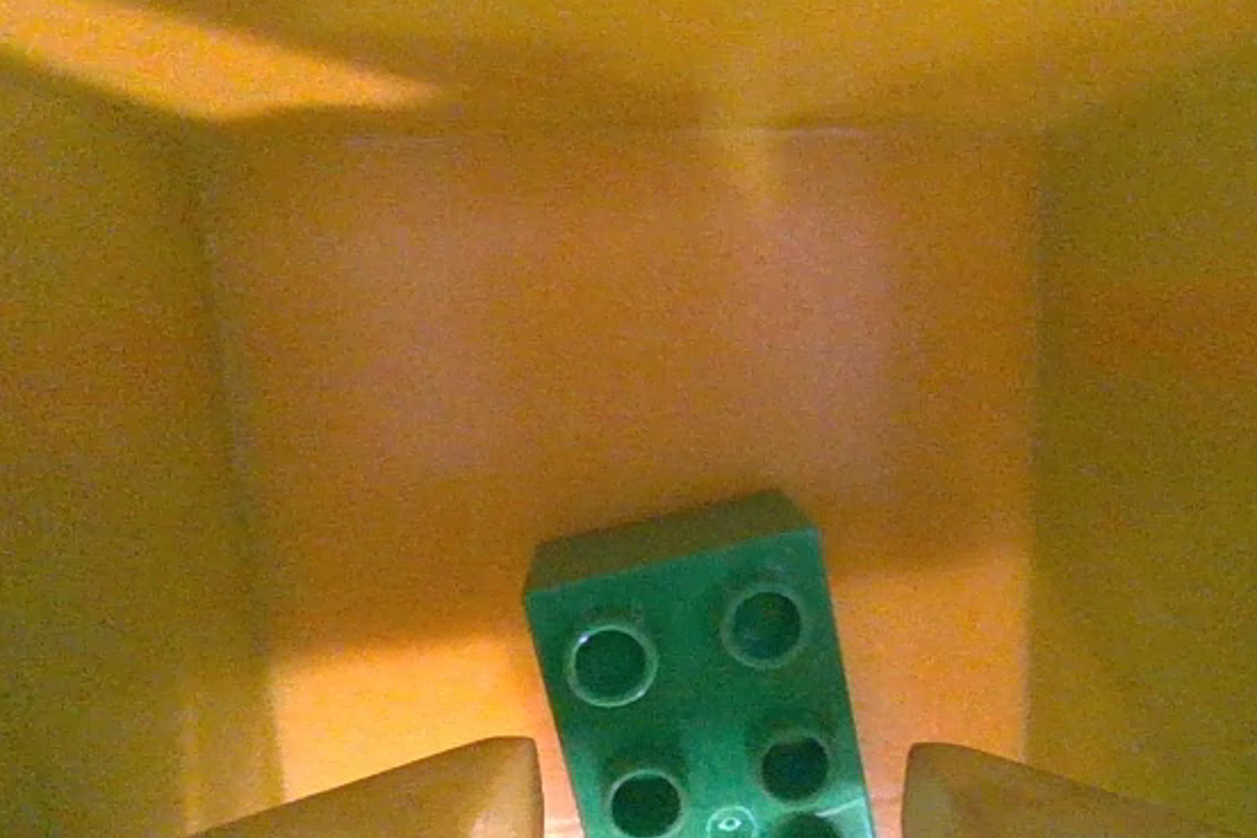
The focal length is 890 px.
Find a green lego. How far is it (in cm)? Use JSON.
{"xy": [686, 625], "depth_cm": 8.7}
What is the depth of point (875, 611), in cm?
11.4
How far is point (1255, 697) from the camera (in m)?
0.08
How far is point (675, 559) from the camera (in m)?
0.09
